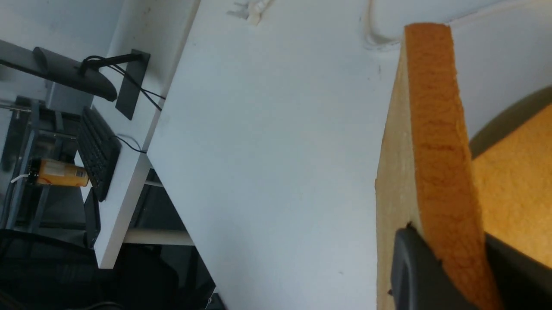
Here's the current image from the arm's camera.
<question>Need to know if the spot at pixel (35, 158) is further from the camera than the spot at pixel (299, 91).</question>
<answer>yes</answer>
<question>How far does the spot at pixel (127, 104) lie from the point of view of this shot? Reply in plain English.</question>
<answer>The spot at pixel (127, 104) sits 107.2 cm from the camera.</answer>
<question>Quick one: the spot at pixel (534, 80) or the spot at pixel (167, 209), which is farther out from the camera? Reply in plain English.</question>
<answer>When the spot at pixel (167, 209) and the spot at pixel (534, 80) are compared by camera distance, the farther is the spot at pixel (167, 209).</answer>
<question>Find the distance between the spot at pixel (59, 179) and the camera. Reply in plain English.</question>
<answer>The spot at pixel (59, 179) appears at a camera distance of 122.1 cm.</answer>
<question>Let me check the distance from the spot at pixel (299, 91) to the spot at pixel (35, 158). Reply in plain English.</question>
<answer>distance from the spot at pixel (299, 91) to the spot at pixel (35, 158) is roughly 104.6 cm</answer>
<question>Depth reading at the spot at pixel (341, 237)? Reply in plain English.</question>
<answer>The spot at pixel (341, 237) has a depth from the camera of 36.0 cm.</answer>
